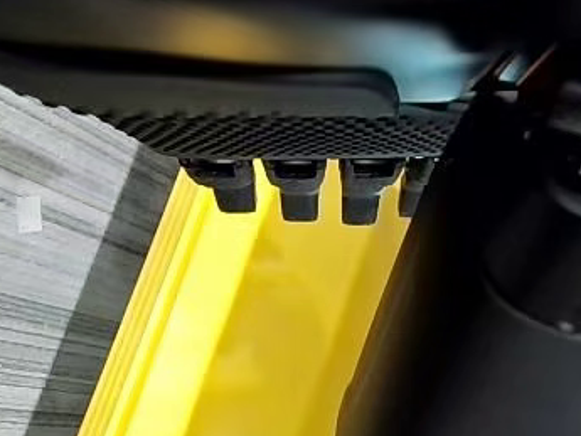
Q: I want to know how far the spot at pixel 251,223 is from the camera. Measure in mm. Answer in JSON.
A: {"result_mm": 578}
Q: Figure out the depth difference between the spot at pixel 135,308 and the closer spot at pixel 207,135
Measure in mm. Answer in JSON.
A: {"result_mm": 452}
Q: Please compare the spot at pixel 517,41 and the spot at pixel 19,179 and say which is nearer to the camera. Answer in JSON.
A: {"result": "spot at pixel 517,41"}
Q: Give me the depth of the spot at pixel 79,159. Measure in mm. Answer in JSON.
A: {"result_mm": 642}
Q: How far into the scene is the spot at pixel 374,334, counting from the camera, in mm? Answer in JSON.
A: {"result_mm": 84}
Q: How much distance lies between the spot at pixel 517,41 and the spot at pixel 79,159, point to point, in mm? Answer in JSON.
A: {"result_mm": 650}
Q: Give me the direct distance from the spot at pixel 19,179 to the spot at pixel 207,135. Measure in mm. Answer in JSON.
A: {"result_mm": 573}
